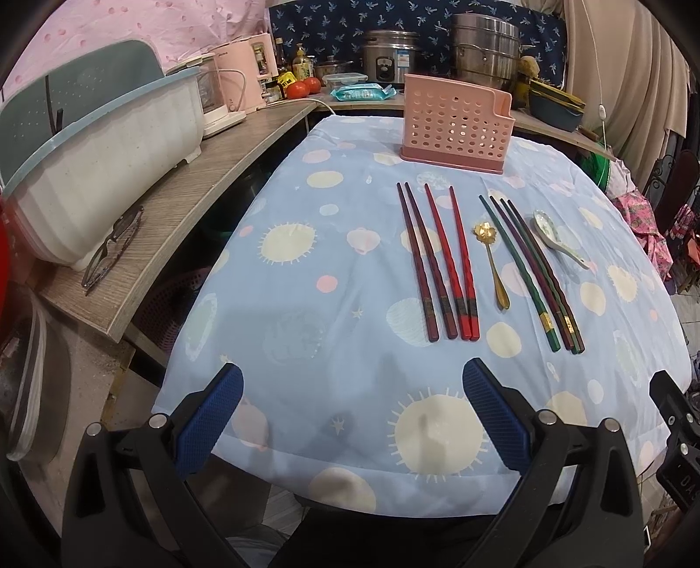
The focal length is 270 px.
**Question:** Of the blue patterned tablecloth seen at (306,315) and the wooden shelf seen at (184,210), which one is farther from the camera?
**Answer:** The wooden shelf

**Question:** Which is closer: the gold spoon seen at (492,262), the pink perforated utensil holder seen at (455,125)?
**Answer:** The gold spoon

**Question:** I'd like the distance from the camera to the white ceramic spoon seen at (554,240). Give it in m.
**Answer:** ~0.275 m

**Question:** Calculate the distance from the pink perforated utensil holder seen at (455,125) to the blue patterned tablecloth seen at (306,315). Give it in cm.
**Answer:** ~35.9 cm

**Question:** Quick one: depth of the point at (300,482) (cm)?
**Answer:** ~14.5 cm

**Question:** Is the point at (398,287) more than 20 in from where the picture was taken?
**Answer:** No

